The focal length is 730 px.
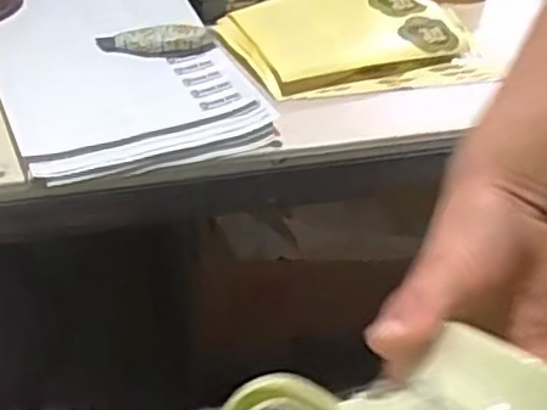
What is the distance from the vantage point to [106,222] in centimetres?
61.1

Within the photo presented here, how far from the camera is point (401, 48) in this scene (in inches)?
27.78

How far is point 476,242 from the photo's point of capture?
1.135 ft

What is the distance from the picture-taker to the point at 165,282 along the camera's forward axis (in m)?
0.893

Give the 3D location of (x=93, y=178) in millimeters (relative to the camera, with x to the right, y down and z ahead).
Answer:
(-141, -21, 560)

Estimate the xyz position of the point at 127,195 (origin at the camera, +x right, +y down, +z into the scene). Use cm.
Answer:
(-12.0, -0.8, 59.2)

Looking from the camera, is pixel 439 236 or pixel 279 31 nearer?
pixel 439 236

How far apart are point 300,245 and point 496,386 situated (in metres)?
0.679

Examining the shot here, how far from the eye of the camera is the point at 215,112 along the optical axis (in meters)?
0.612

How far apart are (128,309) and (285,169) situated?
0.382 m

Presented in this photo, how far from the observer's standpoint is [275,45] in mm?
685

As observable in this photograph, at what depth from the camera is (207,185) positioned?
2.006 ft

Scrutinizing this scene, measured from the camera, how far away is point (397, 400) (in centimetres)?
30.9

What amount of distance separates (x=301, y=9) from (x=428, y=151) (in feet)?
0.673

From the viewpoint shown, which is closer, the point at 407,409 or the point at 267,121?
the point at 407,409

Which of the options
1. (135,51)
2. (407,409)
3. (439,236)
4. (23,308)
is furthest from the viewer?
(23,308)

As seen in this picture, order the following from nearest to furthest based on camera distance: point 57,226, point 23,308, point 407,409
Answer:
point 407,409, point 57,226, point 23,308

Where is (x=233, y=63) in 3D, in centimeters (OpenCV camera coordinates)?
(-3.7, -12.9, 66.7)

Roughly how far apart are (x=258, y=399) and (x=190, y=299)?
1.986 feet

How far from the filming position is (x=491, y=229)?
0.354 meters

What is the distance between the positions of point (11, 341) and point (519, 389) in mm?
755

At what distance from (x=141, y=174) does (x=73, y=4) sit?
0.938ft

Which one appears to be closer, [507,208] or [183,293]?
[507,208]
